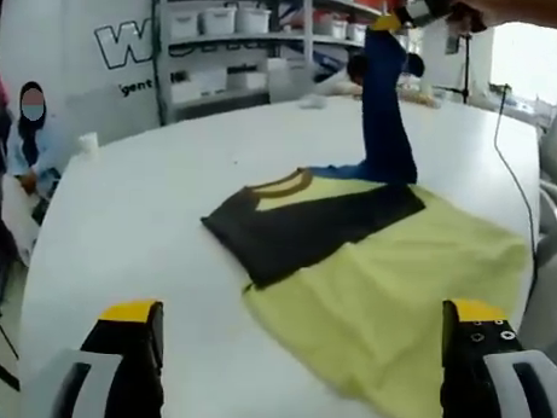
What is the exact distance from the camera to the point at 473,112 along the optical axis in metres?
1.189

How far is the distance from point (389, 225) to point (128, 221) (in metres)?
0.413

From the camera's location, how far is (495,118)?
1102 mm

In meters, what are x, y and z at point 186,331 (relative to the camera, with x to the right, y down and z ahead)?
(-0.091, 0.120, 0.220)

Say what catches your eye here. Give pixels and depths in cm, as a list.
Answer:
- garment [373, 261]: 28.3 cm
- white table [150, 213]: 40.5 cm

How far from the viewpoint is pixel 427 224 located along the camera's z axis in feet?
1.097

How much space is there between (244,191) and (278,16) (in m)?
3.156

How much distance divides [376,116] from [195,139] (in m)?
0.576

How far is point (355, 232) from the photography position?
0.327 metres

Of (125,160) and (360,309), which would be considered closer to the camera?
(360,309)

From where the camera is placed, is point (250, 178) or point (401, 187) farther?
point (250, 178)

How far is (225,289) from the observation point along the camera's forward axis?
0.876ft

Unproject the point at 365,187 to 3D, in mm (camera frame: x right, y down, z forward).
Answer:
(152, -36, 430)

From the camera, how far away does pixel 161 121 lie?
236.7 centimetres

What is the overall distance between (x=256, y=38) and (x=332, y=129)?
1.855 metres

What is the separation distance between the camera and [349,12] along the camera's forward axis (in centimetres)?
284.1

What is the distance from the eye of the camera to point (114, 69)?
1837mm

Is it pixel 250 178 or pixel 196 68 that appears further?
pixel 196 68
